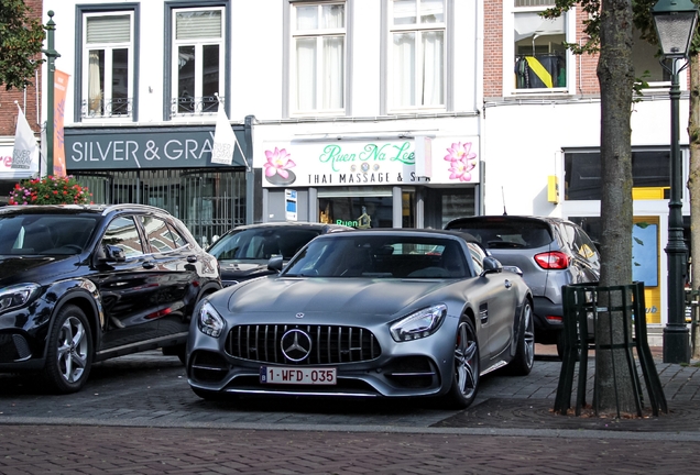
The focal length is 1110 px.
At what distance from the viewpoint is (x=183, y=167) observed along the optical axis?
24734 millimetres

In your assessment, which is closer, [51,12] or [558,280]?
[558,280]

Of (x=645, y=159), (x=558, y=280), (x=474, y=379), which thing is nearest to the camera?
(x=474, y=379)

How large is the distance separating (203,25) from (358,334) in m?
18.0

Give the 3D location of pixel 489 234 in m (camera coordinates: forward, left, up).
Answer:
(13.16, -1.65, 0.03)

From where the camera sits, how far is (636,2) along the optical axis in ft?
46.9

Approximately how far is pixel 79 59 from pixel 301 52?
5.17m

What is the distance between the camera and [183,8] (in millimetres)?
24828

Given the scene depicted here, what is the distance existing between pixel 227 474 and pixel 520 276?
605 centimetres

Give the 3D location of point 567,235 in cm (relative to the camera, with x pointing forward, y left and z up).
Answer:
(1341, -263, 2)

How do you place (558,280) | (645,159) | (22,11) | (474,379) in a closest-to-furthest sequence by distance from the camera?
(474,379)
(558,280)
(22,11)
(645,159)

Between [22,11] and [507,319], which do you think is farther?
[22,11]

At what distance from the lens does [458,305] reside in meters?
8.33

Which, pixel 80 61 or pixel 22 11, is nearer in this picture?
pixel 22 11

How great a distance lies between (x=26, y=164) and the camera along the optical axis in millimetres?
24312

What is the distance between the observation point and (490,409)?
8.52 metres

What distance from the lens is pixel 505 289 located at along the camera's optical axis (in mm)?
10125

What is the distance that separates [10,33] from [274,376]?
11937 mm

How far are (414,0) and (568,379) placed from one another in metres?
16.6

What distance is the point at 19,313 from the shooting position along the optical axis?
8.85 m

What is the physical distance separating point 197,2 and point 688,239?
11.7 meters

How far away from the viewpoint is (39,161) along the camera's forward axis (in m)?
25.1

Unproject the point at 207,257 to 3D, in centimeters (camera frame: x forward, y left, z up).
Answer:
(1200, 154, -22)
